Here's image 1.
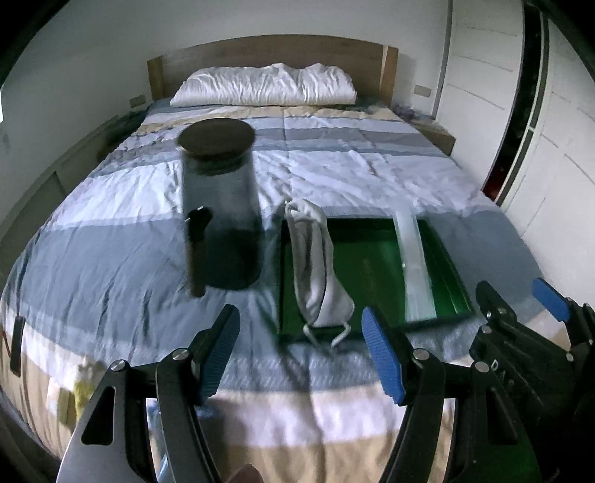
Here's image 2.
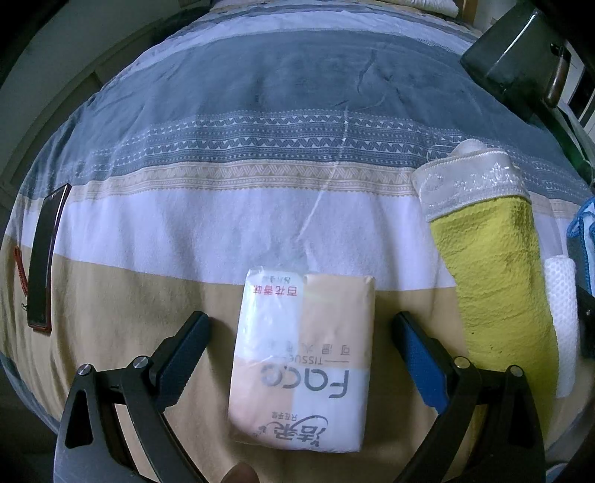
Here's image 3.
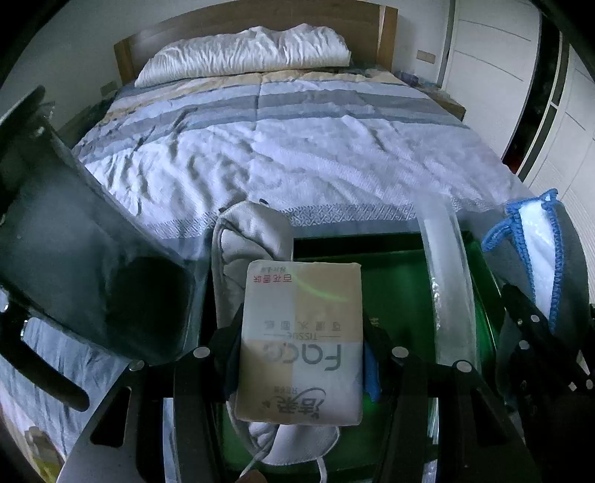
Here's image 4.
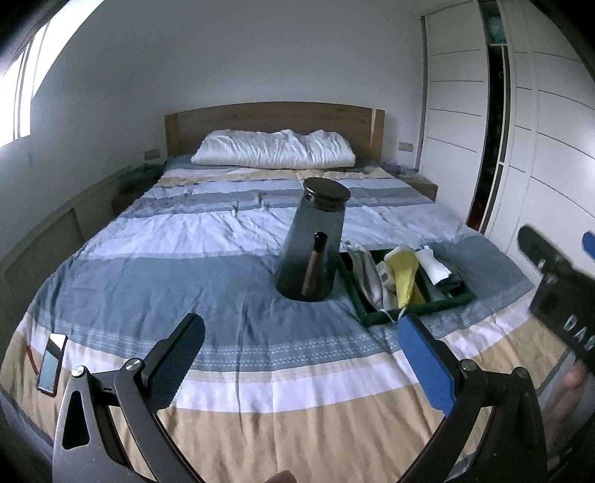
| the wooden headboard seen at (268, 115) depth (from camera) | 157.8 centimetres |
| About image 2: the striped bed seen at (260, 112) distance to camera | 14.5 centimetres |
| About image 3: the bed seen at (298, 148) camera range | 36.9 centimetres |
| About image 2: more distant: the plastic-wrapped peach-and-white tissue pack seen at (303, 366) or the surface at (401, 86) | the surface at (401, 86) |
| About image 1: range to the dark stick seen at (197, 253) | 23.2 centimetres |
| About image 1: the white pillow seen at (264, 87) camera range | 99.8 centimetres |
